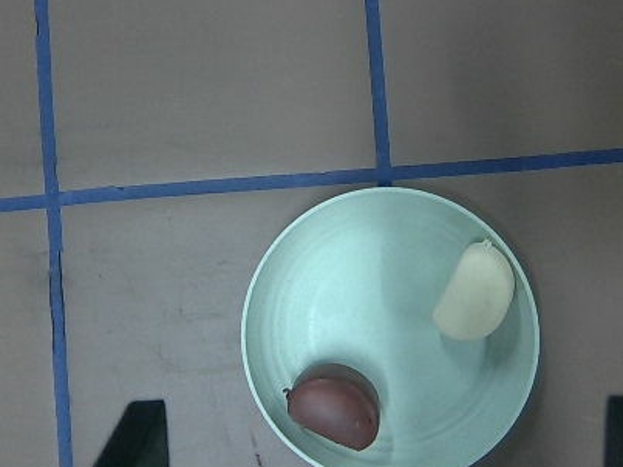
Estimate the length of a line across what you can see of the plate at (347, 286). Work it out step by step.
True span ≈ 20.0 cm
Edges: (241, 337), (538, 337)
Span in pixels = 538 - 241 = 297 px
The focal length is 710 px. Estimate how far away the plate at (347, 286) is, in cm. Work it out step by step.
Distance from the camera = focal length × true span / span in pixels = 710 × 20.0 / 297 = 47.8 cm
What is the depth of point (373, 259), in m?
0.507
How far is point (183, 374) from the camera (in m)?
0.513
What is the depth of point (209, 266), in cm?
51.5
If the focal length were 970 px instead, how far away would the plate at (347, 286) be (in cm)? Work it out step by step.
Distance from the camera = focal length × true span / span in pixels = 970 × 20.0 / 297 = 65.3 cm
